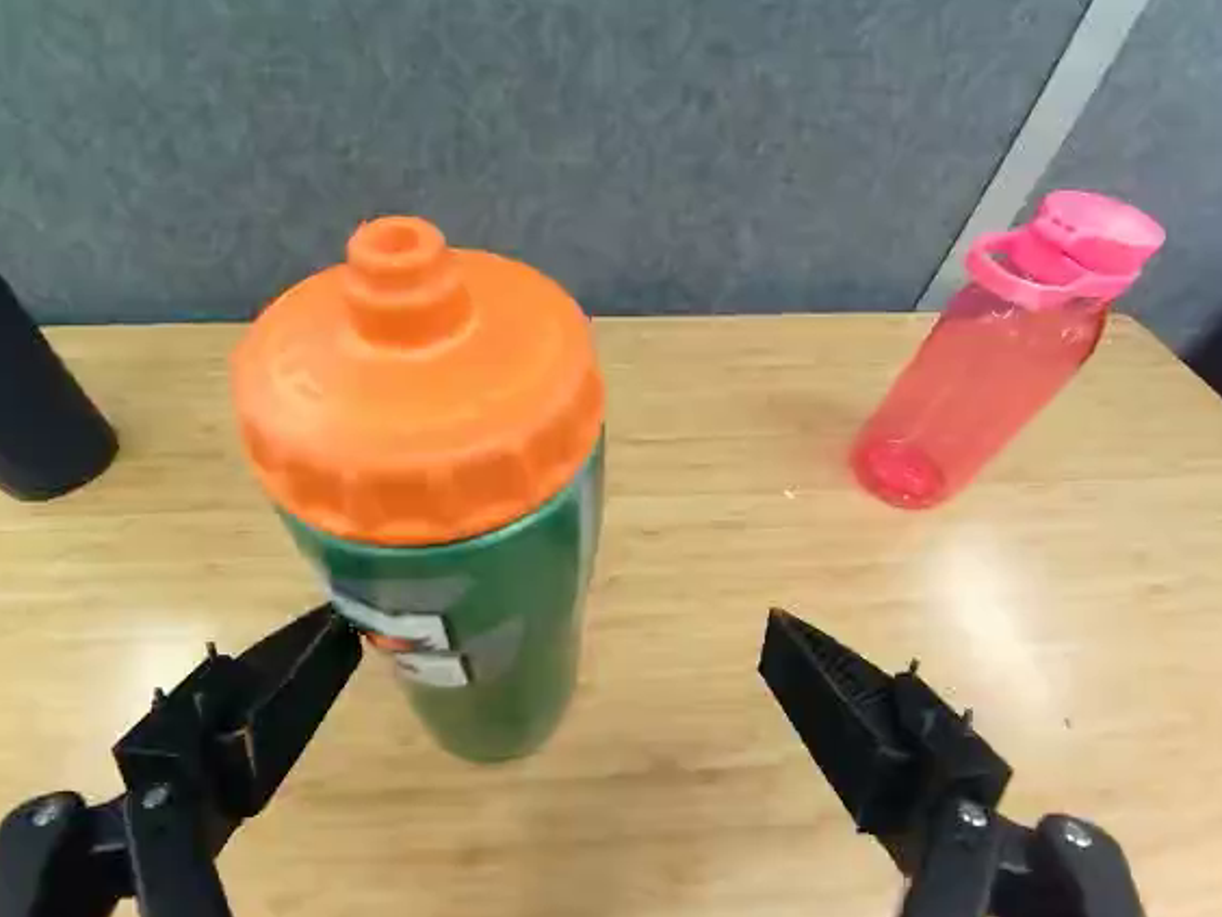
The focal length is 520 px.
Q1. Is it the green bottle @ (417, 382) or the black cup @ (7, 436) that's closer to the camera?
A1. the green bottle

